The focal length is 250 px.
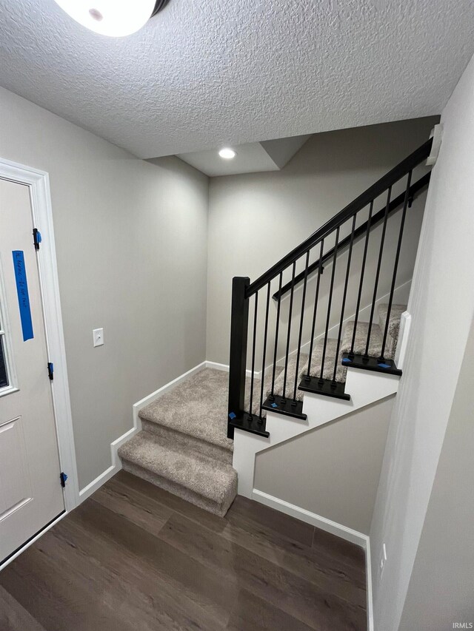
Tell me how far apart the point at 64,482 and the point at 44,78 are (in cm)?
224

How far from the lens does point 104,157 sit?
5.44 ft

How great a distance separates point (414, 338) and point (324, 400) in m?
0.61

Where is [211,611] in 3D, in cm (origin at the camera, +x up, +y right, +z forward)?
(-149, -13, 126)

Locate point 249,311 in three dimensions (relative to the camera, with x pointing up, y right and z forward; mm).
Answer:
(51, 148, 2855)

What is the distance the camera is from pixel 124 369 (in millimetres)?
2016

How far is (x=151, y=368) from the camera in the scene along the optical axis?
2.30 m

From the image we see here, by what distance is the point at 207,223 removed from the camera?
2854mm

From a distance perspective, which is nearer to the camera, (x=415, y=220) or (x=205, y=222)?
(x=415, y=220)

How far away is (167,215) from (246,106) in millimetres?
1235

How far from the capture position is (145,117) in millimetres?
1343

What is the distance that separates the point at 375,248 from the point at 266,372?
163 centimetres

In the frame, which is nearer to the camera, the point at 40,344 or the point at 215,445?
the point at 40,344

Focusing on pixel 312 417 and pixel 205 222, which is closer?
pixel 312 417

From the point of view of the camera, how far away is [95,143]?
62.7 inches

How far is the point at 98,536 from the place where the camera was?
158cm

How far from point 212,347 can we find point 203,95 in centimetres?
243

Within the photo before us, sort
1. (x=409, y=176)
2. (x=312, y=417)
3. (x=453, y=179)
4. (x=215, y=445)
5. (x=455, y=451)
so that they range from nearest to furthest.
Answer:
(x=455, y=451) → (x=453, y=179) → (x=409, y=176) → (x=312, y=417) → (x=215, y=445)

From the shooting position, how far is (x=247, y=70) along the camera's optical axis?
0.98 m

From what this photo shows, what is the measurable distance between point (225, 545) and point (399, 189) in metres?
2.93

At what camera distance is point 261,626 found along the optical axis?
122 cm

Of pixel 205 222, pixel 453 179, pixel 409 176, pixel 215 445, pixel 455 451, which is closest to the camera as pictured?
pixel 455 451

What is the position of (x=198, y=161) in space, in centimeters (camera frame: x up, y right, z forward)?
(142, -36, 231)
